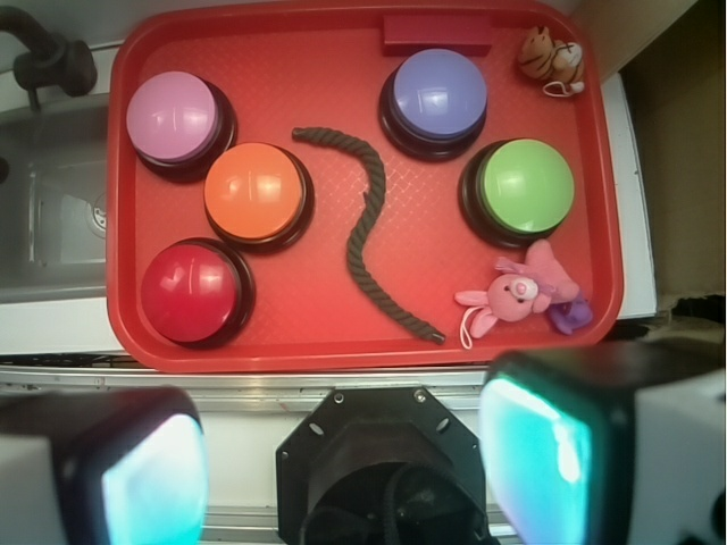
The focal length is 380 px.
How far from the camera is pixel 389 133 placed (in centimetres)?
30.0

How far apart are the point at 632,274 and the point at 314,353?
273mm

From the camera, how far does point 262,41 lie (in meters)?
0.312

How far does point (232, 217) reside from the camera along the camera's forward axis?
270 mm

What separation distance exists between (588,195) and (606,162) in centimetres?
2.9

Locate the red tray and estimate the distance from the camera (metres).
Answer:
[342,69], 0.311 metres

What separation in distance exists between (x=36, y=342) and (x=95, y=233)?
10.4 cm

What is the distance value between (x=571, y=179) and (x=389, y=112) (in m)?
0.148

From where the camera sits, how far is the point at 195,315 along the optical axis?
0.268m

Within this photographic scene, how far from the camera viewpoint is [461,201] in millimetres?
298

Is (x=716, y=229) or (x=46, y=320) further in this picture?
(x=46, y=320)

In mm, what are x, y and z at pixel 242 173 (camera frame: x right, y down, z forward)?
(-74, -76, 269)

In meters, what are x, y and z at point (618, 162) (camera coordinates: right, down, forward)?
(0.237, -0.100, 0.309)

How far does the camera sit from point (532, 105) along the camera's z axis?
0.311 m

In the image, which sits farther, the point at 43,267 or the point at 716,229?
the point at 43,267

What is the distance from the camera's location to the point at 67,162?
307 mm

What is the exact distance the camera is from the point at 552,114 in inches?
12.24
